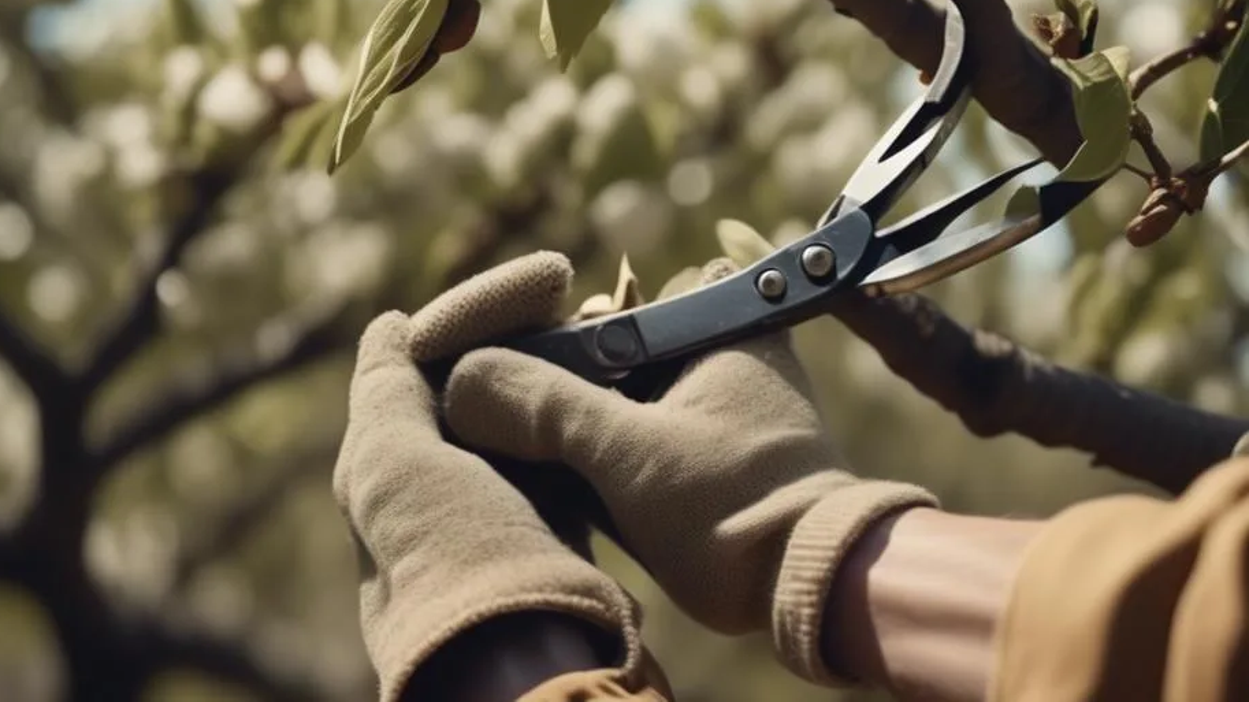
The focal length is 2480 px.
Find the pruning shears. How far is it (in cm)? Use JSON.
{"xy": [828, 248], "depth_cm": 104.4}
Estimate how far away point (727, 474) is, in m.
1.027
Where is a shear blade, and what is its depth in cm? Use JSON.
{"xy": [911, 136], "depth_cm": 105.7}
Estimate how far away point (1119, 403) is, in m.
1.231
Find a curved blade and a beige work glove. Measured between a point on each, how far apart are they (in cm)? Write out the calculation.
Curved blade: at (978, 237), depth ≈ 100.2 cm
Beige work glove: at (698, 479), depth ≈ 102.5 cm
Offset in the image plane ≈ 15.0 cm
Depth offset = 102.5 − 100.2 = 2.3 cm
Straight-line distance = √(offset in the image plane² + depth offset²) = √(15.0² + 2.3²) = 15.2 cm
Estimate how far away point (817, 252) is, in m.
1.046
